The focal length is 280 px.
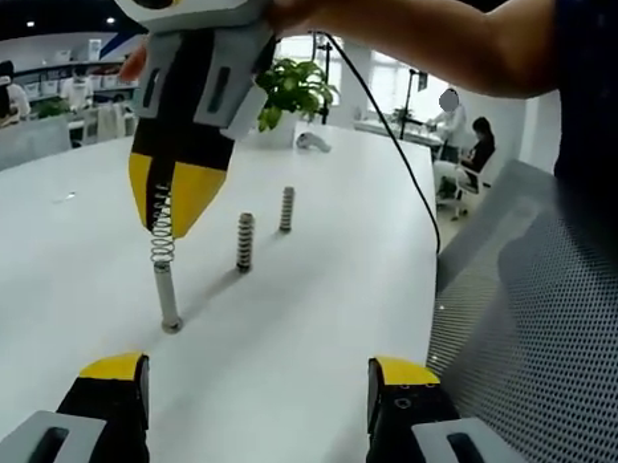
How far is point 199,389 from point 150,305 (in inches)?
3.66

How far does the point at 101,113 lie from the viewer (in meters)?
1.949

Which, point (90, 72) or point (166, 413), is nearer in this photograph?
point (166, 413)

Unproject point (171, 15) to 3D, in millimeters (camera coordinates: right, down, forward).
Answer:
(-66, -114, 100)

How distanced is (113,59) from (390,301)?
16.756 ft

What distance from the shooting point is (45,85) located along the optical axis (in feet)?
7.258

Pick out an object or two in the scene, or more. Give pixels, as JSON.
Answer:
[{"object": "mesh chair", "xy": [548, 312]}]

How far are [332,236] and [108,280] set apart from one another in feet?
0.883

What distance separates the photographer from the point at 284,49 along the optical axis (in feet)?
14.277

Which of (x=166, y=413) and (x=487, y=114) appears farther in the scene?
(x=487, y=114)

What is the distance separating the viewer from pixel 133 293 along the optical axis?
20.7 centimetres

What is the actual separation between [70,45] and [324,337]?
505.5cm

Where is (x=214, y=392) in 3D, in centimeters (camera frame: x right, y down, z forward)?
(-5.5, 10.1, 14.6)

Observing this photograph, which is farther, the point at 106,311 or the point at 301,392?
the point at 106,311

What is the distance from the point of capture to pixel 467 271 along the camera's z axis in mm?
305

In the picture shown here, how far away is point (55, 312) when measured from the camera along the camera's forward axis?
0.517ft

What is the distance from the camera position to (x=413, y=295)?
0.270 metres

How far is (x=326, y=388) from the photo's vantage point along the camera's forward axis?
164 mm
